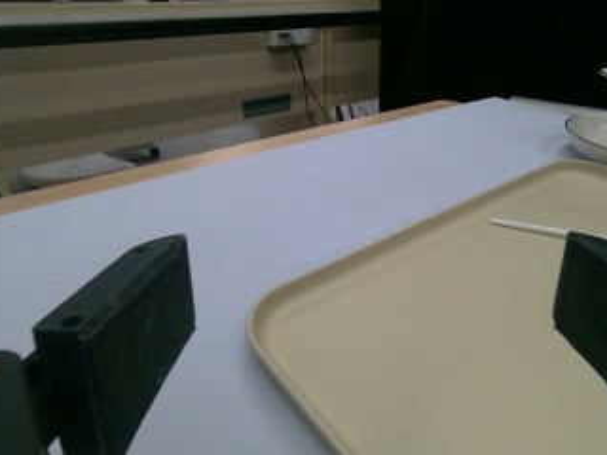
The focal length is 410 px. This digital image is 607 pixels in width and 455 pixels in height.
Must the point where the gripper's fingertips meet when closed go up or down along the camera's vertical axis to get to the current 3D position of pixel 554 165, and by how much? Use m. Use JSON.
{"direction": "up", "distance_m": 0.068}

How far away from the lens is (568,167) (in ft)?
1.28

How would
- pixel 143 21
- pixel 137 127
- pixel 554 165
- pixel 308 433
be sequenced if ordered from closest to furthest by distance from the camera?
pixel 308 433 < pixel 554 165 < pixel 143 21 < pixel 137 127

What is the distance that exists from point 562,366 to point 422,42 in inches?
48.49

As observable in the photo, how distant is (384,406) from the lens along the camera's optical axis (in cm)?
18.0

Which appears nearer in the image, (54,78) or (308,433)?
(308,433)

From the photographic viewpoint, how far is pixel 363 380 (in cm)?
19.3

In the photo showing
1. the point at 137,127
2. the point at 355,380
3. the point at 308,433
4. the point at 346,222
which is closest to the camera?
the point at 308,433

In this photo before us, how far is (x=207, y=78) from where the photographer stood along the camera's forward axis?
4.568ft

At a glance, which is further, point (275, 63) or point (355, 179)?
point (275, 63)

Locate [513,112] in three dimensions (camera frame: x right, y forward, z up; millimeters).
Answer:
(311, 591, 171)

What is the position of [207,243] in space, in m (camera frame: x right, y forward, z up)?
(-0.069, 0.306, -0.012)

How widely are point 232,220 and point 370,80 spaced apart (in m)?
1.54

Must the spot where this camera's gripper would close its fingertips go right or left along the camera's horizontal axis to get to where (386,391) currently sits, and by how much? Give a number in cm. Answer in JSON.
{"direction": "right", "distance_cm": 2.1}

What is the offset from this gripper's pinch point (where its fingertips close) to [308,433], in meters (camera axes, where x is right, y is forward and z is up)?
(-0.014, 0.060, -0.079)

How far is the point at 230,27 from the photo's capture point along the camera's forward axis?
1150mm

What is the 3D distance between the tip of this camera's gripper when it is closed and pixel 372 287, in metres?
0.14

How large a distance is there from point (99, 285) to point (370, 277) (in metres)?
0.20

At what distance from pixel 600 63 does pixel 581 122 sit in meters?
0.45

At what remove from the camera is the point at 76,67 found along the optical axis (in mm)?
1190

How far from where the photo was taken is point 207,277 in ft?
0.89

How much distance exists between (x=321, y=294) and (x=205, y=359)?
7.5cm

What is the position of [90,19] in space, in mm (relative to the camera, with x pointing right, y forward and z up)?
(-511, 1016, 500)

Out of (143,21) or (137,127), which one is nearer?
(143,21)

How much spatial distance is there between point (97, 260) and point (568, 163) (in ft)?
1.39

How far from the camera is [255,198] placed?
36.8 cm

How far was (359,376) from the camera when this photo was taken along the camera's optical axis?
0.19 metres
